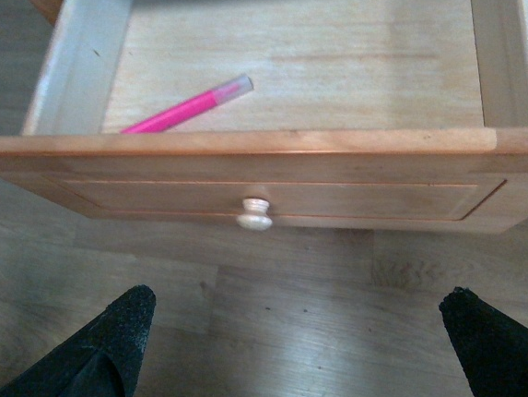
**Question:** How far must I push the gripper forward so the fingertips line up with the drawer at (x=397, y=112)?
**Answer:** about 21.7 centimeters

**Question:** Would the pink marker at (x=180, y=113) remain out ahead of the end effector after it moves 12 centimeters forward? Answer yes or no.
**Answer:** yes

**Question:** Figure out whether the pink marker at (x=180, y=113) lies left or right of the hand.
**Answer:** left

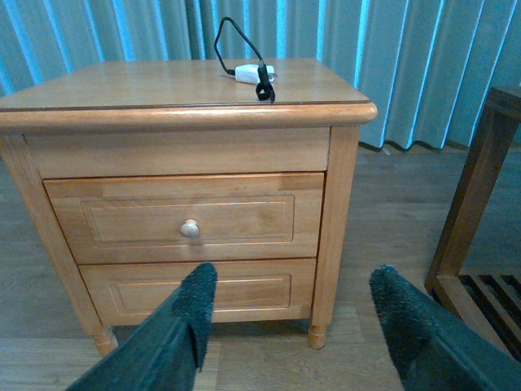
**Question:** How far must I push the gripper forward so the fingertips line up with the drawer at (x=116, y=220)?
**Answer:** about 29.9 centimeters

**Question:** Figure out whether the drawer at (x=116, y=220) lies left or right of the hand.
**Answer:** left

